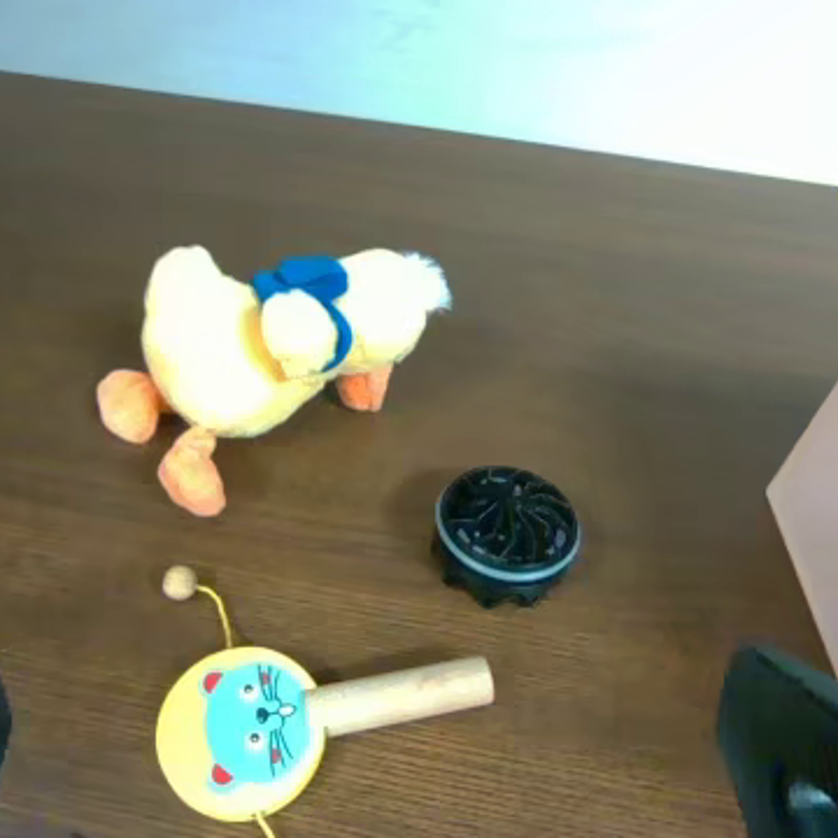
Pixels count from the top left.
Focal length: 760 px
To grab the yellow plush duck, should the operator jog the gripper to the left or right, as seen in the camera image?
left
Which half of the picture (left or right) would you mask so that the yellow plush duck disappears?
left
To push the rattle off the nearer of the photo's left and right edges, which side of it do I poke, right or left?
right
